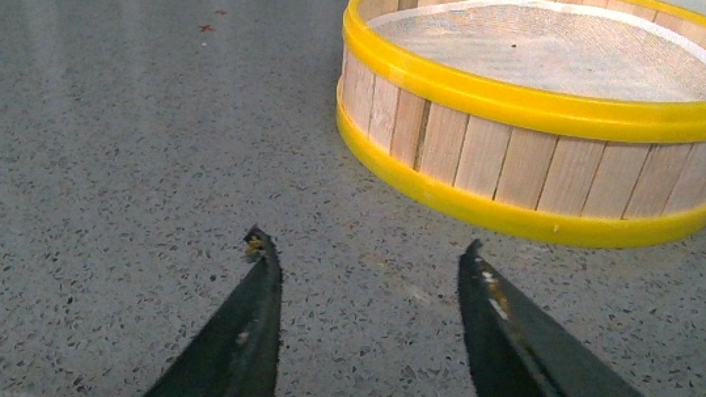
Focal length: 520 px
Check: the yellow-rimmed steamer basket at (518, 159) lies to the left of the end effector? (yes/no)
no
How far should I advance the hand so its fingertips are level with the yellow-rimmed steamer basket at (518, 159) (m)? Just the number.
0.107
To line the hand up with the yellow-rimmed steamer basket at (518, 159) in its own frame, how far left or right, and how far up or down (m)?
0.073 to the right; 0.037 down
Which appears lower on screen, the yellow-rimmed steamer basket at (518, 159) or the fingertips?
the fingertips
